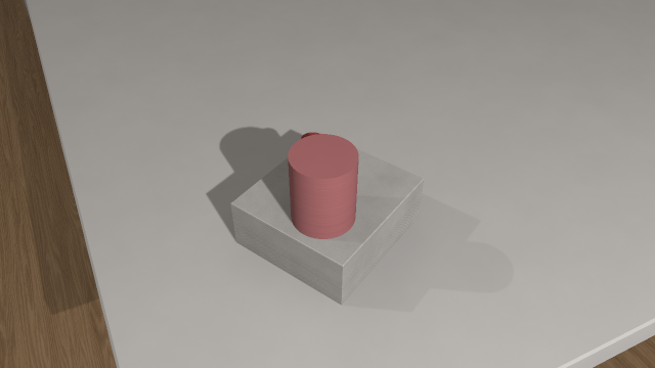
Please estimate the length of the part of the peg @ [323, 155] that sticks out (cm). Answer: about 6.0 centimeters
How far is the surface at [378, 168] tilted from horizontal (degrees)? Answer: about 0 degrees
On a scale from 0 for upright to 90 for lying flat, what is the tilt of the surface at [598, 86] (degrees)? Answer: about 90 degrees
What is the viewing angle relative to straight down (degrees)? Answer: about 48 degrees
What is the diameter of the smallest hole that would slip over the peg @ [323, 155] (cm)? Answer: about 5.0 centimeters
